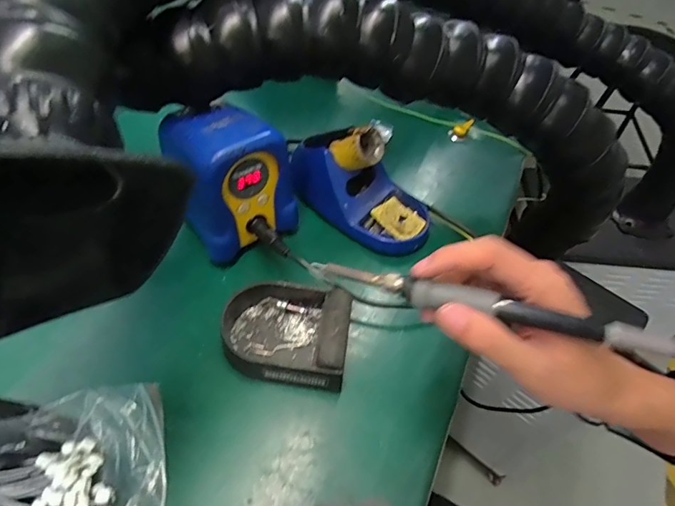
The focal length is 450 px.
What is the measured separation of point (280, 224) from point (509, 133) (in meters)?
0.25

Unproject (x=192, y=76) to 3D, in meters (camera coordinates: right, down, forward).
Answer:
(-0.115, -0.139, 0.364)

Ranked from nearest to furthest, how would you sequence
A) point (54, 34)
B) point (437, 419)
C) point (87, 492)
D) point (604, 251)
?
point (54, 34)
point (87, 492)
point (437, 419)
point (604, 251)

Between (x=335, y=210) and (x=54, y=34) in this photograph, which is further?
(x=335, y=210)

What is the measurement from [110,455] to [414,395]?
210 mm

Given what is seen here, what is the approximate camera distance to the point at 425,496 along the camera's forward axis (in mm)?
313

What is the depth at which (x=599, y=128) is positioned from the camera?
17.64 inches

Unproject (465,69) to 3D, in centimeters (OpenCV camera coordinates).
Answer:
(11.4, -16.2, 40.4)

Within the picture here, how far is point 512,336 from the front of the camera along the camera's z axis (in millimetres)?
256

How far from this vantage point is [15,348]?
0.35 m

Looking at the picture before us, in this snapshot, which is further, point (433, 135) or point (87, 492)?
point (433, 135)

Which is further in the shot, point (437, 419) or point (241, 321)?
point (241, 321)

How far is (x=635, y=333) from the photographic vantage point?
0.788ft

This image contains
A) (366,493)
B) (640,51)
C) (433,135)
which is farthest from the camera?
(640,51)

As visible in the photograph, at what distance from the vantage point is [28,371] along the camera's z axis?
33.8cm

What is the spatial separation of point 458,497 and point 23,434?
1.03 m

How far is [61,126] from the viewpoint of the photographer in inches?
8.09

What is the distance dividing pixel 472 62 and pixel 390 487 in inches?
13.87

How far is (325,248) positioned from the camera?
47.3 centimetres

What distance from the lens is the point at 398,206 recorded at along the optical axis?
0.47 m

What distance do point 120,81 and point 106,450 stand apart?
27.0 centimetres

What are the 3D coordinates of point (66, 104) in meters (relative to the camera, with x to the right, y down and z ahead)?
(-0.124, -0.068, 0.210)

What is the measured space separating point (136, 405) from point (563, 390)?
254 millimetres
